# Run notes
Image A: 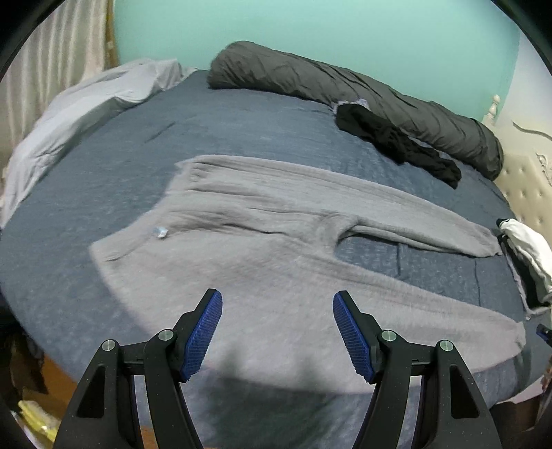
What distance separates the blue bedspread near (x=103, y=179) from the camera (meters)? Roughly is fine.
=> 0.35
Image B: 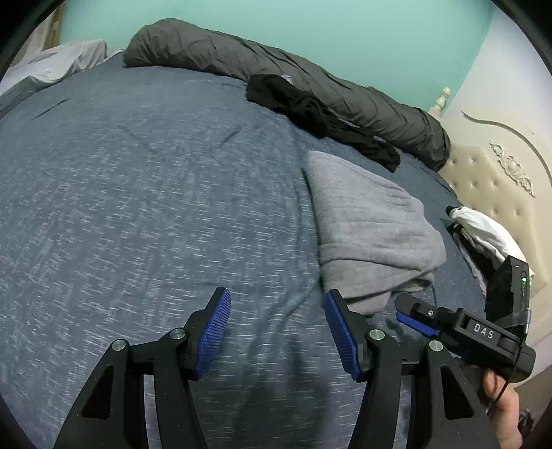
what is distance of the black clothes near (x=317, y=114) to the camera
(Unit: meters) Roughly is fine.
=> 0.49
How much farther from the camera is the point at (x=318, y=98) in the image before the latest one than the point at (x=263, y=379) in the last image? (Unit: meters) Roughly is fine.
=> 0.65
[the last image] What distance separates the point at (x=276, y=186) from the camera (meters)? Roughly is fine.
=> 0.31
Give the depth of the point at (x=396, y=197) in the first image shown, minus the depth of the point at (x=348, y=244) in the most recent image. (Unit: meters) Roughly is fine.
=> 0.22
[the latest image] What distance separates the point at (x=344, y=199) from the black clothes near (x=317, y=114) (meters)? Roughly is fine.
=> 0.36
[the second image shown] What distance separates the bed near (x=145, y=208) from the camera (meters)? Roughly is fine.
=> 0.20
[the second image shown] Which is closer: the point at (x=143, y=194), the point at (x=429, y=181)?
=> point at (x=143, y=194)
